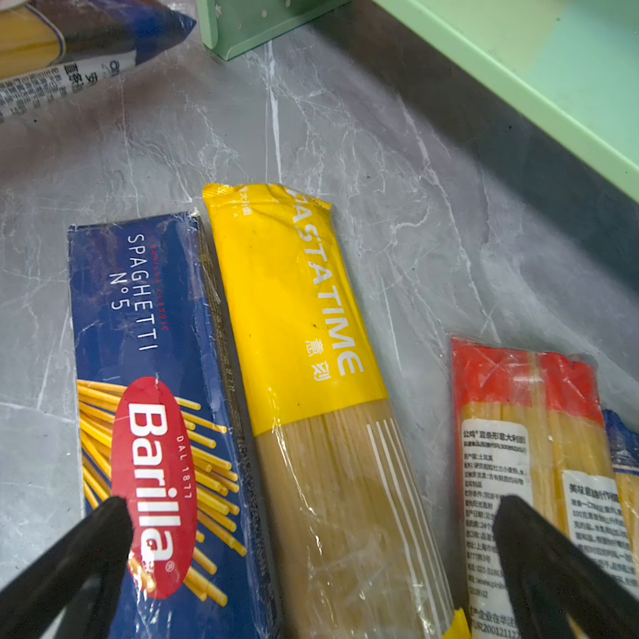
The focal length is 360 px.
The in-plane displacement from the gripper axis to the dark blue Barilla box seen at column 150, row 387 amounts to 76 mm left and 20 mm down.
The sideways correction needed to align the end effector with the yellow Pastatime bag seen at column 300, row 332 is 7 mm left.
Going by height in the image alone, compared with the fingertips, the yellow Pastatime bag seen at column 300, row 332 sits higher.
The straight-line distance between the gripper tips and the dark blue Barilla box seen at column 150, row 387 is 109 mm.
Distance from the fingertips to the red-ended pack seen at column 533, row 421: 161 mm.
